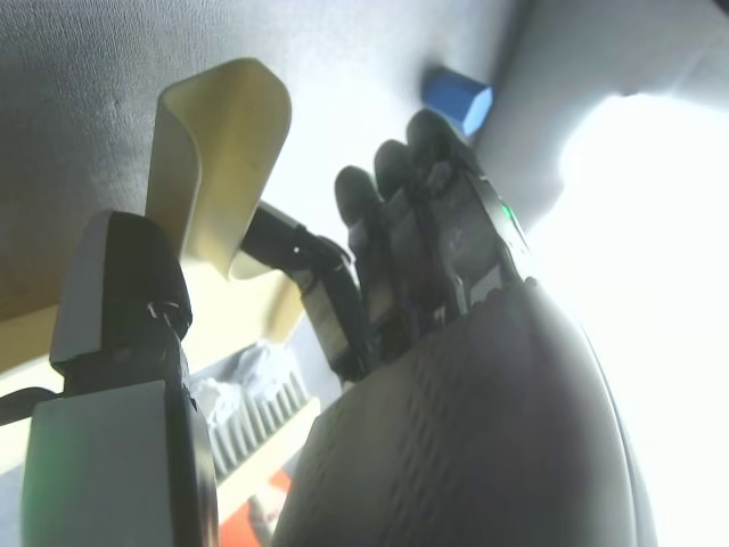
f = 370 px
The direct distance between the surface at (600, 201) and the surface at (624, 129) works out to 6.4 cm.
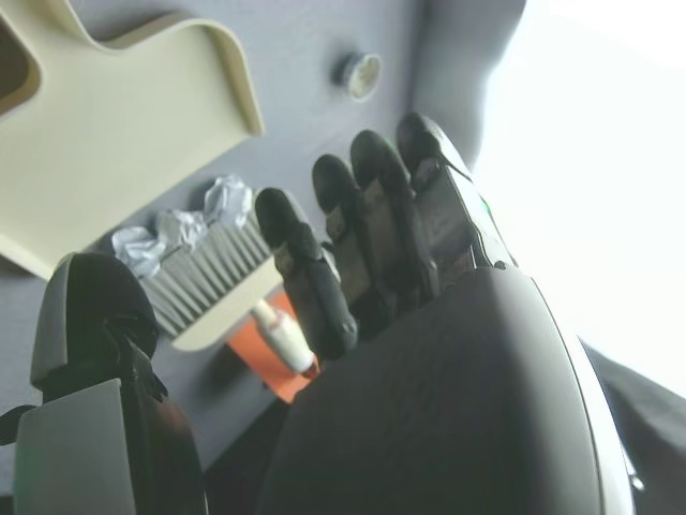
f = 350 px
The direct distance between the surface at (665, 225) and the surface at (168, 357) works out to 55.4 cm.
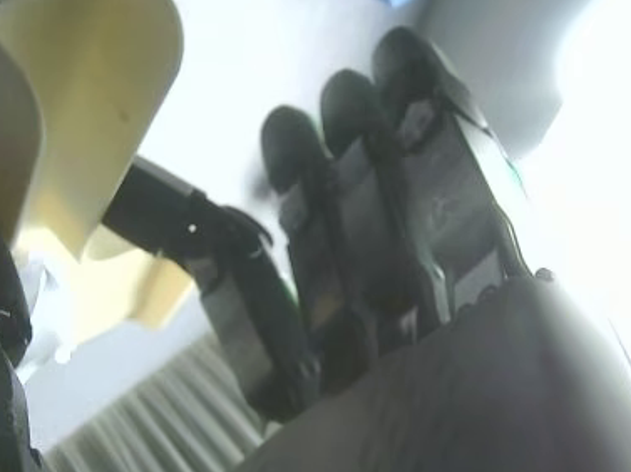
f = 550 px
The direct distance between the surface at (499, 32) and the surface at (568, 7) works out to 4.1 cm.
